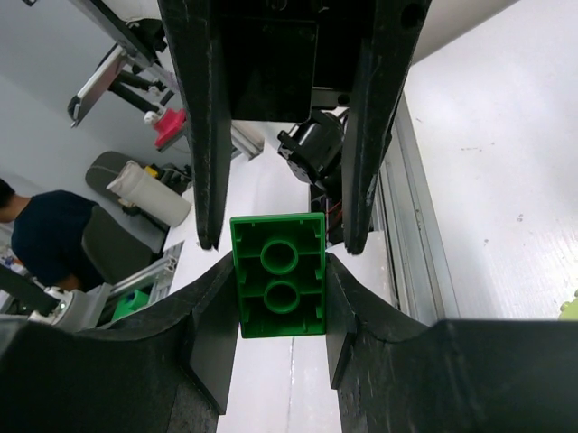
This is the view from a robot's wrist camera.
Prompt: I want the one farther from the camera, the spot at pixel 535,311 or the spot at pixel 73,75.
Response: The spot at pixel 73,75

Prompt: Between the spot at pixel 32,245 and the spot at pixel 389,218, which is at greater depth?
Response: The spot at pixel 32,245

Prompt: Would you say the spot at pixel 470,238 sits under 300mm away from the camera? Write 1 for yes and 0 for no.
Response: 0

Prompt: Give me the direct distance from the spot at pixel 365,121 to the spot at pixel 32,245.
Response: Approximately 1954mm

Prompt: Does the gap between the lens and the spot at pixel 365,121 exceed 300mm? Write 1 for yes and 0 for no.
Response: 0

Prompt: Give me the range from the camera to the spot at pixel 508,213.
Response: Approximately 375mm

